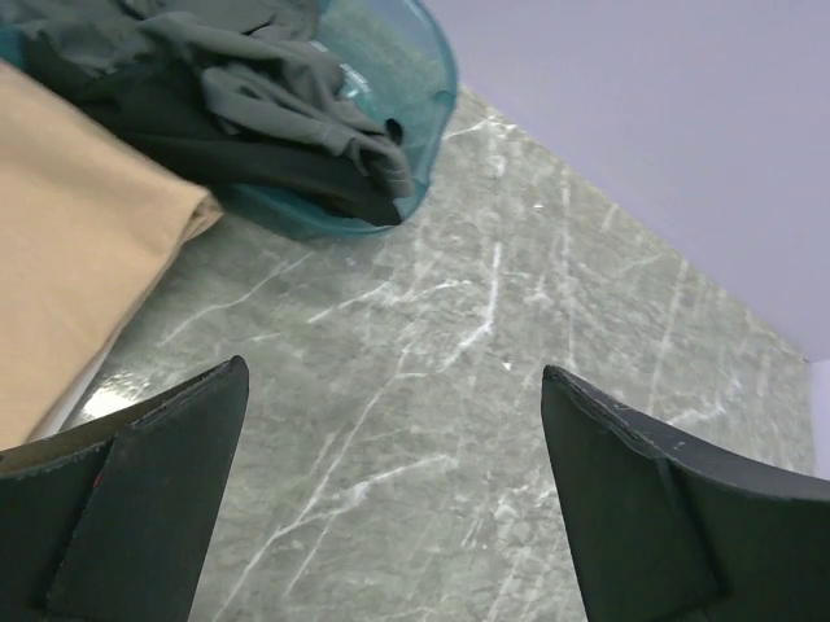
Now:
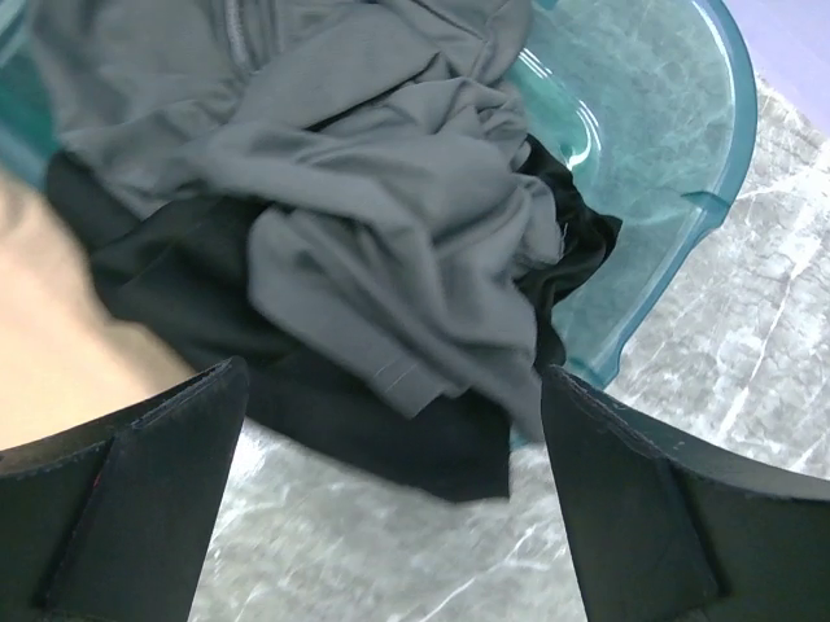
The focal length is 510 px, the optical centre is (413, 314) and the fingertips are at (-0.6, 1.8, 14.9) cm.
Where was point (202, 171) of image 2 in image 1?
[167, 30]
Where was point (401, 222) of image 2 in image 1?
[303, 61]
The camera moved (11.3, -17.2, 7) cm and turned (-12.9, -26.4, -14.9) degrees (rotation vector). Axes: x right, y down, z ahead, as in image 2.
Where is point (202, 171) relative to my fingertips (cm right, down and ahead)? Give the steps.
In image 1: (167, 30)
Lens distortion: small
With the camera's turn undone = (167, 30) rotated by (12.9, 26.4, 14.9) degrees = (500, -143)
Shift in y = -143 - 171 = -314 px
Pixels from centre = -143 - 314 = -457 px
Depth = (focal length * move down - pixels from centre * move ahead) / shift = (510 * (-17.2) - (-457) * 7) / (-314) = (-8772 - (-3199)) / (-314) = -5573 / (-314) = 17.7 cm
Right of the camera = (x - centre x) * depth / focal length = (202 - 413) * 17.7 / 510 = -7.3 cm
Down from the camera = (y - centre y) * depth / focal length = (171 - 314) * 17.7 / 510 = -5.0 cm
From the fingertips = (right, down, depth) - fingertips = (-7.3, -5.0, 17.7) - (-0.6, 1.8, 14.9) = (-6.7, -6.8, 2.8) cm
Would the fingertips close on that exact spot? no
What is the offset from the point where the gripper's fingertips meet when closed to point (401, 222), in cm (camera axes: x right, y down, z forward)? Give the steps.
In image 1: (303, 61)
Lens distortion: small
With the camera's turn undone = (303, 61) rotated by (12.9, 26.4, 14.9) degrees = (645, -110)
Shift in y = -110 - 222 = -332 px
Pixels from centre = -110 - 314 = -424 px
Depth = (focal length * move down - pixels from centre * move ahead) / shift = (510 * (-17.2) - (-424) * 7) / (-332) = (-8772 - (-2968)) / (-332) = -5804 / (-332) = 17.5 cm
Right of the camera = (x - centre x) * depth / focal length = (401 - 413) * 17.5 / 510 = -0.4 cm
Down from the camera = (y - centre y) * depth / focal length = (222 - 314) * 17.5 / 510 = -3.2 cm
From the fingertips = (right, down, depth) - fingertips = (-0.4, -3.2, 17.5) - (-0.6, 1.8, 14.9) = (0.2, -5.0, 2.6) cm
Would the fingertips close on that exact spot? no
